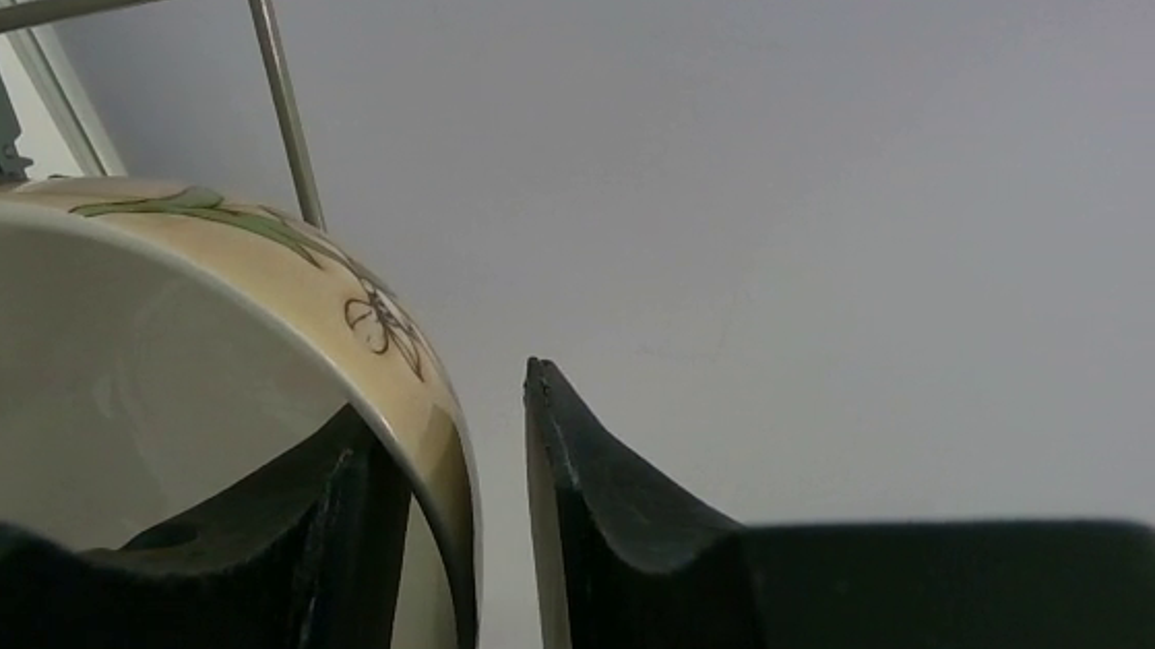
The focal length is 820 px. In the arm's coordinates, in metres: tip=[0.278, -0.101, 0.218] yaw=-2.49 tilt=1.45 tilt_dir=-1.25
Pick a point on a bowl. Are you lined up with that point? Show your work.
Bowl: at (73, 354)
Going straight down, the gripper lands at: (265, 396)
Error right in the image ≈ -0.024 m
Error up in the image ≈ 0.005 m
Image right, in the arm's axes = (cos(yaw), sin(yaw)) = (cos(-2.49), sin(-2.49)) = (-0.795, -0.606)
Image up, in the arm's axes = (-sin(yaw), cos(yaw)) = (0.606, -0.795)
Move = error right × image right + error up × image up = -0.024 × (-0.795, -0.606) + 0.005 × (0.606, -0.795) = (0.022, 0.011) m
New position = tip + move = (0.278, -0.101) + (0.022, 0.011) = (0.300, -0.090) m
Length of the move = √(0.022² + 0.011²) = 0.025 m
Lined up (within 0.02 m)? 0.025 ≥ 0.02, so no
